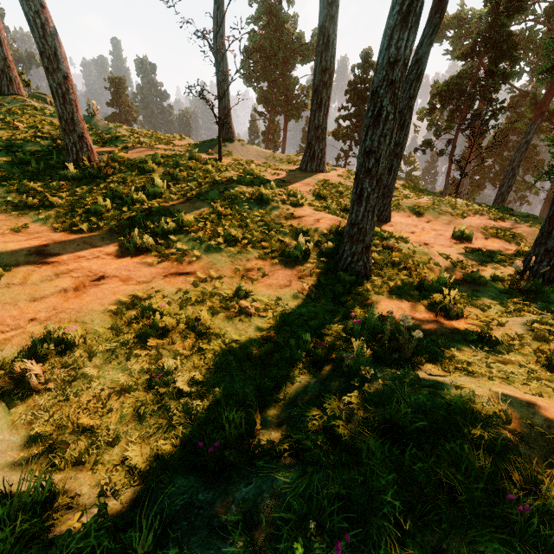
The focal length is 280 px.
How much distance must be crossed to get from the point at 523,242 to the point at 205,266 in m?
11.6

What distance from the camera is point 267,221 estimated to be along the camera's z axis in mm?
8609

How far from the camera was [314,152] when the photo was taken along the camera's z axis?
608 inches

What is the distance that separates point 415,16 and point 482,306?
5330 mm

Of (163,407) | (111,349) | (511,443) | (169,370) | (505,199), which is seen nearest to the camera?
(511,443)

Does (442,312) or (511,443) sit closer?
(511,443)

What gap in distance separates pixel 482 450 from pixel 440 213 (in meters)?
12.4

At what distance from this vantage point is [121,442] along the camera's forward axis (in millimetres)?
2945

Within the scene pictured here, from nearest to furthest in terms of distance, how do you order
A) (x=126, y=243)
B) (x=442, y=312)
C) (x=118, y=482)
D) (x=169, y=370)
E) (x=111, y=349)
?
(x=118, y=482)
(x=169, y=370)
(x=111, y=349)
(x=442, y=312)
(x=126, y=243)

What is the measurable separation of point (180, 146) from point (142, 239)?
12.0 meters

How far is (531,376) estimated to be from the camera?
3.32 metres

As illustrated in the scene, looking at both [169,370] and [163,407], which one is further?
[169,370]

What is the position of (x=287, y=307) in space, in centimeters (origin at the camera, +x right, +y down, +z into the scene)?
(21, 59, 536)

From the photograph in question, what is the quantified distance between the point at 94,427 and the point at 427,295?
616 cm

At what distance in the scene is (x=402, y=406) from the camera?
2439 millimetres

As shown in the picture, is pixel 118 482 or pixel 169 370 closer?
pixel 118 482

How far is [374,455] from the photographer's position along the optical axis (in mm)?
2059

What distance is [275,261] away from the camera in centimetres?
702

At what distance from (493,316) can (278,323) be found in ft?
14.0

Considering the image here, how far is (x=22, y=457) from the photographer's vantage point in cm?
276

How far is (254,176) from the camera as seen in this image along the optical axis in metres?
12.3

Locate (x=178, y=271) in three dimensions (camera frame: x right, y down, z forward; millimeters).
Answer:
(-2267, -130, 6391)

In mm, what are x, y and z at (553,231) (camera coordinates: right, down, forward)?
(6845, -1125, 6855)
